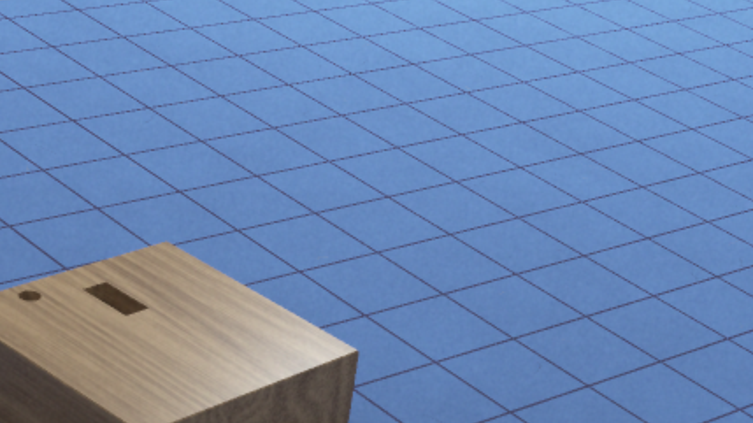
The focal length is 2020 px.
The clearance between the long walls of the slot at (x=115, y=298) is 1.2 centimetres.
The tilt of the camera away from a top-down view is 66 deg.
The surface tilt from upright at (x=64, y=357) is 90 deg.
